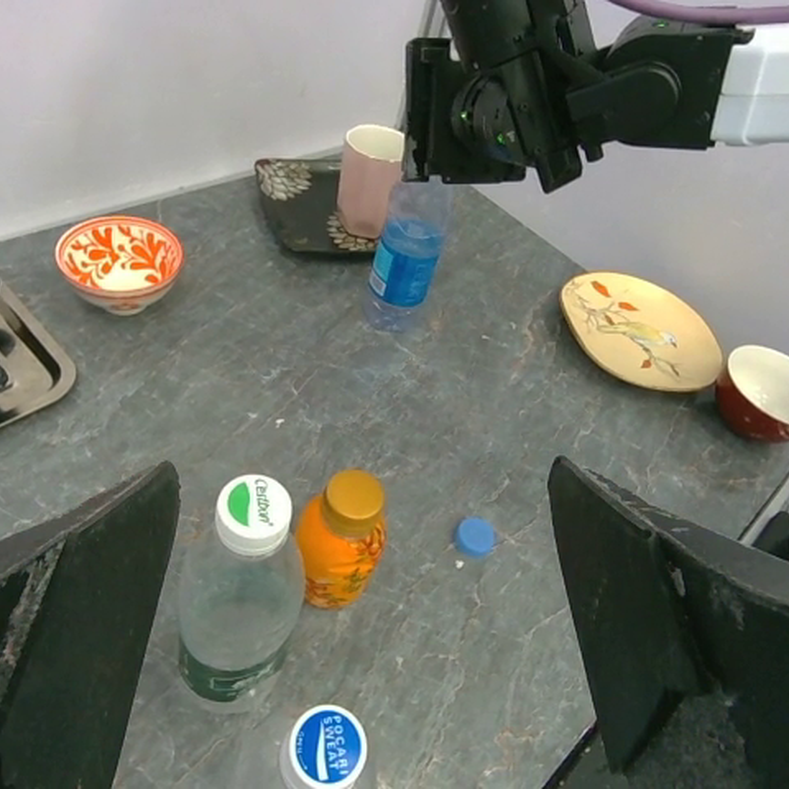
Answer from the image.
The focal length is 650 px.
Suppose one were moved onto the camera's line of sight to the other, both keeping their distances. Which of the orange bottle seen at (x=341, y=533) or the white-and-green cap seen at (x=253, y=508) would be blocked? the orange bottle
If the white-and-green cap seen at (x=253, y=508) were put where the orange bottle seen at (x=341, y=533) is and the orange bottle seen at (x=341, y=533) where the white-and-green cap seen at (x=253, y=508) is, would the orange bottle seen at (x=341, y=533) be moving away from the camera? no
